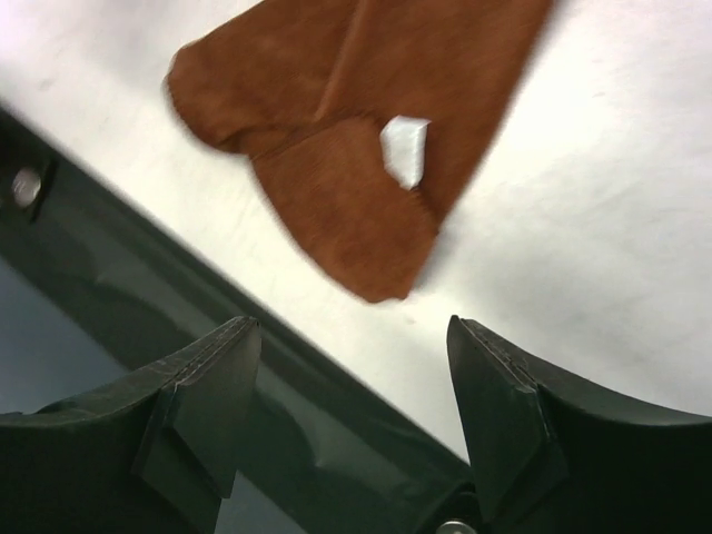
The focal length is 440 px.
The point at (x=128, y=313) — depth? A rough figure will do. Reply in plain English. The camera sees the point at (x=128, y=313) at a depth of 37 centimetres.
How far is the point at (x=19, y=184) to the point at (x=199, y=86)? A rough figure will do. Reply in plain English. From the point at (x=19, y=184) to the point at (x=199, y=86) it is 22 centimetres.
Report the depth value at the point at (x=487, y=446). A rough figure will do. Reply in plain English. Looking through the camera, the point at (x=487, y=446) is about 11 centimetres away.
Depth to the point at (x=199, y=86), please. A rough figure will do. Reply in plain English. The depth at the point at (x=199, y=86) is 30 centimetres.
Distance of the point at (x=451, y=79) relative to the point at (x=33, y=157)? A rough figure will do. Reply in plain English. The distance of the point at (x=33, y=157) from the point at (x=451, y=79) is about 36 centimetres.
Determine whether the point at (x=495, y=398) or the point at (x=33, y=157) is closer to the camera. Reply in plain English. Of the point at (x=495, y=398) and the point at (x=33, y=157), nearest the camera position is the point at (x=495, y=398).
